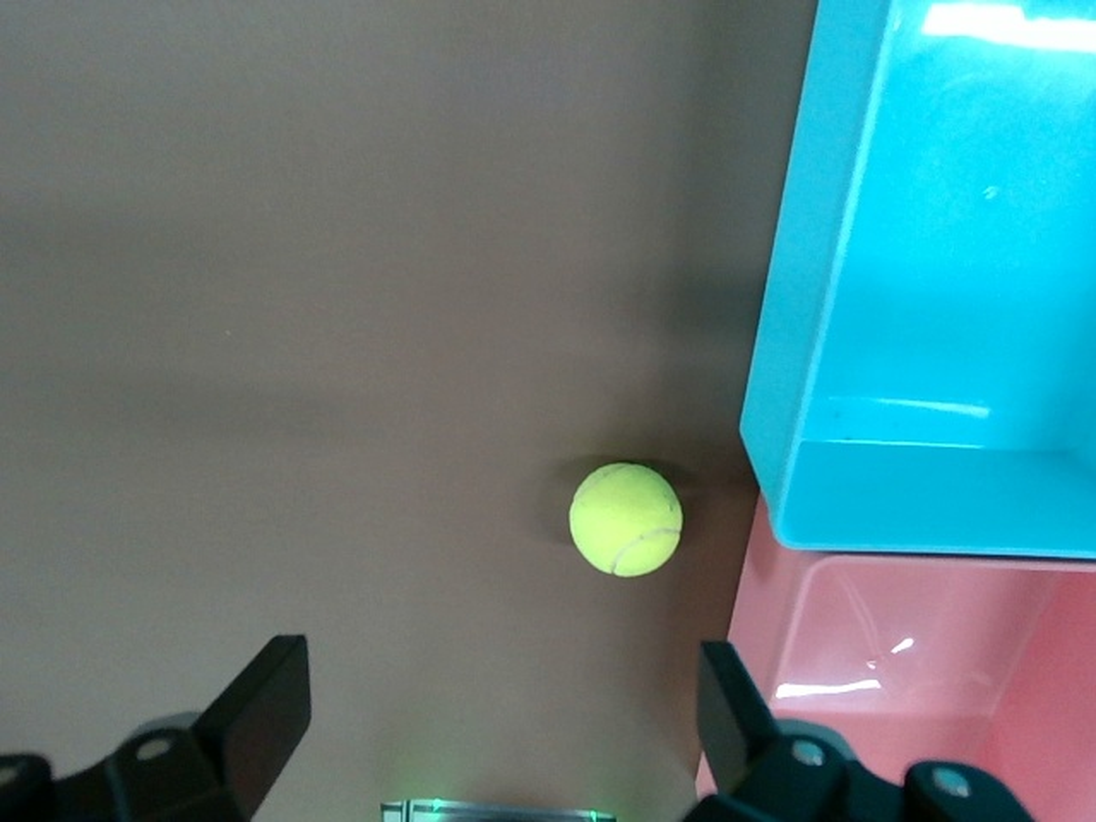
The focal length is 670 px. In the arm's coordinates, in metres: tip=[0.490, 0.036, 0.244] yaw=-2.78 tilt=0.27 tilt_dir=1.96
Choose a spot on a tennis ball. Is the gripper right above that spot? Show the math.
Tennis ball: pixel (625, 509)
Going straight down, the gripper lands at: (525, 357)
Gap right in the picture ≈ 0.057 m
Gap up in the picture ≈ -0.084 m
Picture right, in the arm's axes = (cos(yaw), sin(yaw)) = (cos(-2.78), sin(-2.78)) = (-0.935, -0.354)
Picture up, in the arm's axes = (-sin(yaw), cos(yaw)) = (0.354, -0.935)
Move = gap right · picture right + gap up · picture up = 0.057 · (-0.935, -0.354) + (-0.084) · (0.354, -0.935) = (-0.083, 0.058) m
New position = tip + move = (0.490, 0.036) + (-0.083, 0.058) = (0.407, 0.094) m
Distance to move = √((-0.083)² + 0.058²) = 0.101 m
Lined up (within 0.02 m)? 0.101 ≥ 0.02, so no
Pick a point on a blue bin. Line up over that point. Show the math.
Blue bin: pixel (918, 418)
Going straight down, the gripper lands at: (525, 357)
Gap right in the picture ≈ 0.244 m
Gap up in the picture ≈ -0.044 m
Picture right, in the arm's axes = (cos(yaw), sin(yaw)) = (cos(-2.78), sin(-2.78)) = (-0.935, -0.354)
Picture up, in the arm's axes = (-sin(yaw), cos(yaw)) = (0.354, -0.935)
Move = gap right · picture right + gap up · picture up = 0.244 · (-0.935, -0.354) + (-0.044) · (0.354, -0.935) = (-0.244, -0.045) m
New position = tip + move = (0.490, 0.036) + (-0.244, -0.045) = (0.246, -0.009) m
Distance to move = √((-0.244)² + (-0.045)²) = 0.248 m
Already lined up (within 0.02 m)? 0.248 ≥ 0.02, so no
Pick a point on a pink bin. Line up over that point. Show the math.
Pink bin: pixel (930, 658)
Going straight down, the gripper lands at: (525, 357)
Gap right in the picture ≈ 0.293 m
Gap up in the picture ≈ -0.237 m
Picture right, in the arm's axes = (cos(yaw), sin(yaw)) = (cos(-2.78), sin(-2.78)) = (-0.935, -0.354)
Picture up, in the arm's axes = (-sin(yaw), cos(yaw)) = (0.354, -0.935)
Move = gap right · picture right + gap up · picture up = 0.293 · (-0.935, -0.354) + (-0.237) · (0.354, -0.935) = (-0.358, 0.118) m
New position = tip + move = (0.490, 0.036) + (-0.358, 0.118) = (0.132, 0.154) m
Distance to move = √((-0.358)² + 0.118²) = 0.377 m
Already lined up (within 0.02 m)? 0.377 ≥ 0.02, so no
